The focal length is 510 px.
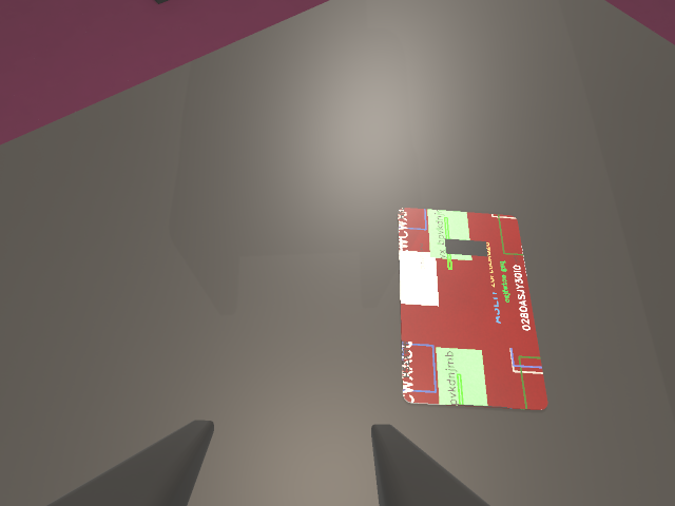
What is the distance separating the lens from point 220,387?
0.182m

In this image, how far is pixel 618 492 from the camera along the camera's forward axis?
0.174 meters

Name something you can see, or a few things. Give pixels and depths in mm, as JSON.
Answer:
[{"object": "card", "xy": [466, 312], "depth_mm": 203}]

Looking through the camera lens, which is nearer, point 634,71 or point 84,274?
point 84,274

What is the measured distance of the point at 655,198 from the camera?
0.789ft

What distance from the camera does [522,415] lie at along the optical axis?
185 millimetres

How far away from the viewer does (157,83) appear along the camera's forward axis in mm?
254

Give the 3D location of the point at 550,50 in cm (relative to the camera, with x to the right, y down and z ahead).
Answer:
(12.2, -11.6, 29.0)

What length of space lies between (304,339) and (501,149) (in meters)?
0.138

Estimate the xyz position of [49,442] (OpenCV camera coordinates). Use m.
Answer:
(-0.096, 0.063, 0.169)

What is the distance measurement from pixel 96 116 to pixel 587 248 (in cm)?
23.4

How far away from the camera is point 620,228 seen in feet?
0.756

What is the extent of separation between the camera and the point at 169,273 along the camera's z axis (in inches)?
7.98

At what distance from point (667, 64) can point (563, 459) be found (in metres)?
0.239

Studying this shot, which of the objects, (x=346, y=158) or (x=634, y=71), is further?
(x=634, y=71)

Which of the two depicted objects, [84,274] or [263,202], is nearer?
[84,274]

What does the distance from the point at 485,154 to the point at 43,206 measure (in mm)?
201

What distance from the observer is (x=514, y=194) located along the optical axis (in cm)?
23.6
